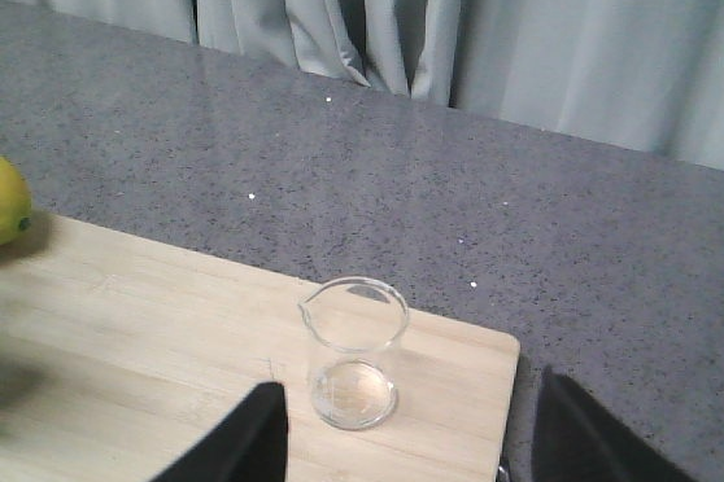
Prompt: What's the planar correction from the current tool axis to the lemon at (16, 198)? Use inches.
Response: 8.9 to the left; 1.2 down

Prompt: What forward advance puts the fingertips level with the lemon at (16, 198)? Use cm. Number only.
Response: 25.6

